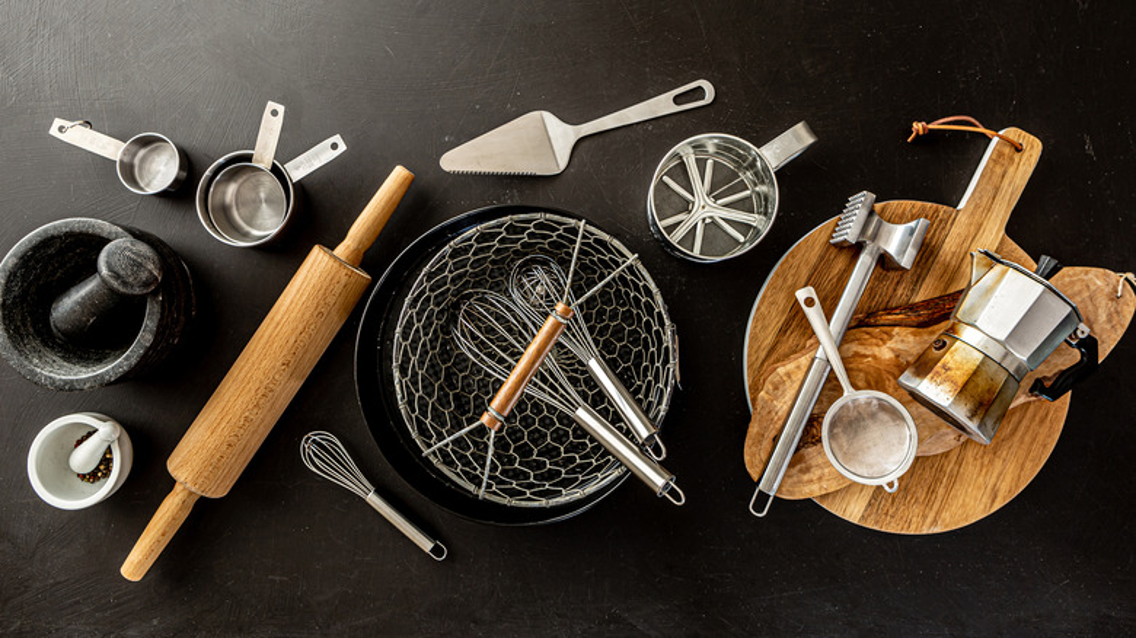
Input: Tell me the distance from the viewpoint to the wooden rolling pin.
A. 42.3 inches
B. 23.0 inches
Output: B.
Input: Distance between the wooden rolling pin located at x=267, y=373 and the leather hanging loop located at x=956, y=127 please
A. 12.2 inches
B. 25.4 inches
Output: B.
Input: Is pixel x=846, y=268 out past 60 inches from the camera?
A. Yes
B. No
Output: B.
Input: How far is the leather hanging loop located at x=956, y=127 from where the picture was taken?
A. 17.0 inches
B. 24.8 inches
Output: B.
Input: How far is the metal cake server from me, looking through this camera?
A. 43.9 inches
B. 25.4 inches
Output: B.
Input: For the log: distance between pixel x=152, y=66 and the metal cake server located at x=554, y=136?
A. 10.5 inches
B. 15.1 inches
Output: B.
